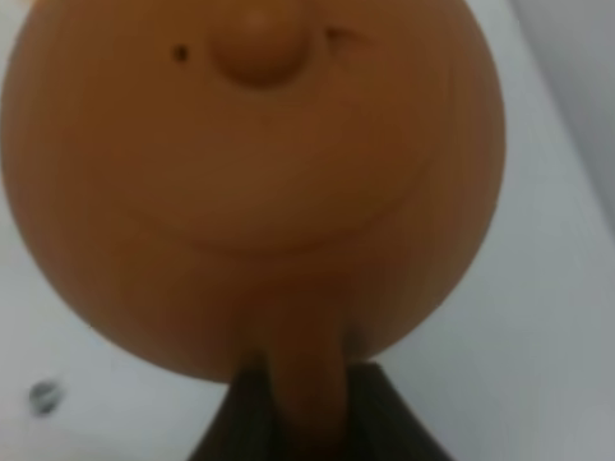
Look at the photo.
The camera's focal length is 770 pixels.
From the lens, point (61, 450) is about 9.5 inches away.
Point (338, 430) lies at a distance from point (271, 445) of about 0.4 inches.
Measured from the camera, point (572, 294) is 14.5 inches away.
